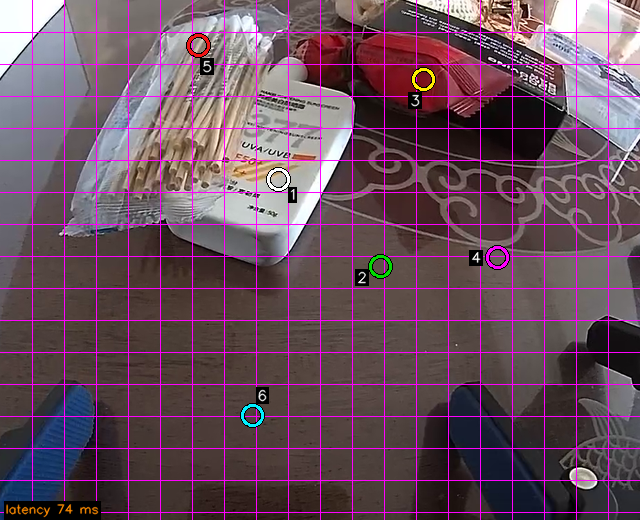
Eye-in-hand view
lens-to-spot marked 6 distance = 10.8 centimeters
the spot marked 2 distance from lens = 13.9 centimeters
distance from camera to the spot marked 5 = 16.4 centimeters
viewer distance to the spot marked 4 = 14.7 centimeters
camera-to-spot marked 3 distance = 14.5 centimeters
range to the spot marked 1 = 13.6 centimeters
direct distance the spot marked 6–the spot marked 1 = 7.3 centimeters
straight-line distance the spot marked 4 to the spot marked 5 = 14.9 centimeters
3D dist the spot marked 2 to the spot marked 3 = 7.1 centimeters
